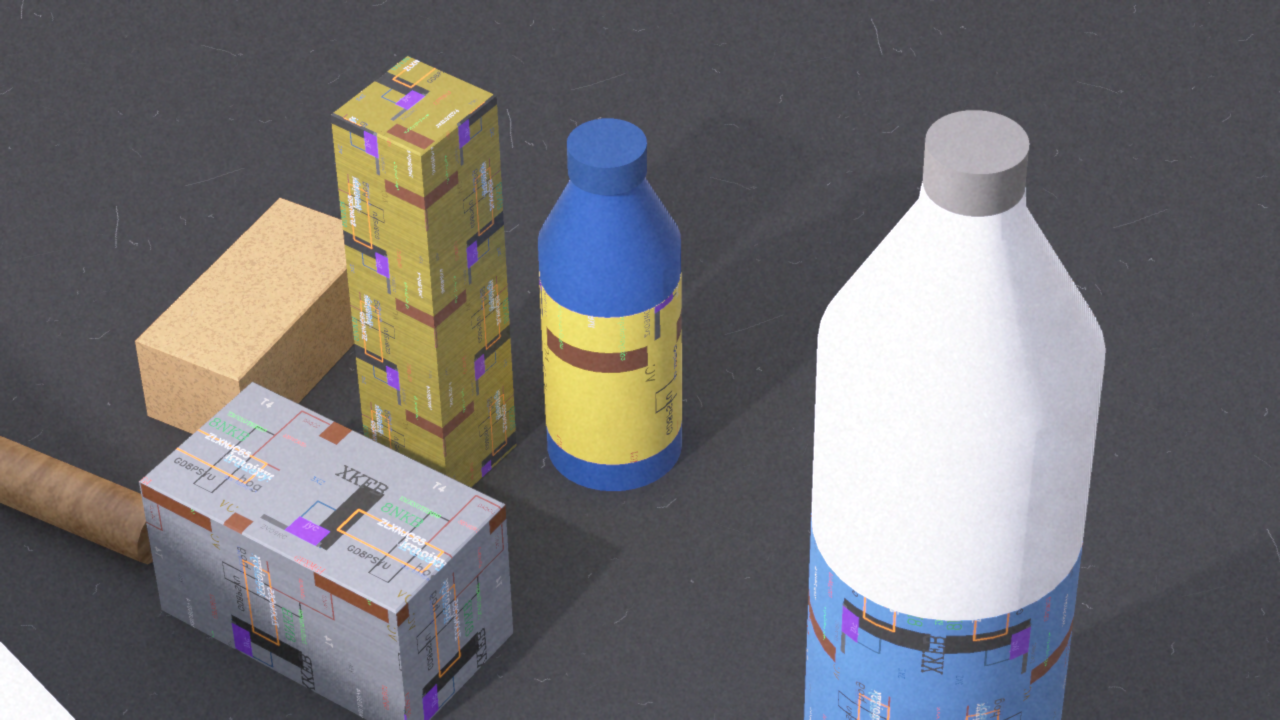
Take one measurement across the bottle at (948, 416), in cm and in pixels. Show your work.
Actual size ≈ 8.6 cm
Edges: (815, 412), (1096, 422)
Size in pixels = √((1096 - 815)² + (422 - 412)²) = 281 px
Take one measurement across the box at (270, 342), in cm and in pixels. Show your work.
Actual size ≈ 6.5 cm
Edges: (202, 274), (313, 386)
Size in pixels = √((313 - 202)² + (386 - 274)²) = 158 px
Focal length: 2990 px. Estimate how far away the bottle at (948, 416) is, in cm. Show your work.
Depth = focal length × actual size / size in pixels = 2990 × 8.6 / 281 = 91.5 cm
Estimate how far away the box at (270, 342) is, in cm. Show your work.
Depth = focal length × actual size / size in pixels = 2990 × 6.5 / 158 = 123.0 cm
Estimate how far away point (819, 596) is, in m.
0.976
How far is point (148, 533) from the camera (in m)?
1.130
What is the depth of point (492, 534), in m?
1.101
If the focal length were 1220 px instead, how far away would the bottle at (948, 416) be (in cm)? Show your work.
Depth = focal length × actual size / size in pixels = 1220 × 8.6 / 281 = 37.3 cm
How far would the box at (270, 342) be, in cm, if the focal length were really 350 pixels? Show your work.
Depth = focal length × actual size / size in pixels = 350 × 6.5 / 158 = 14.4 cm
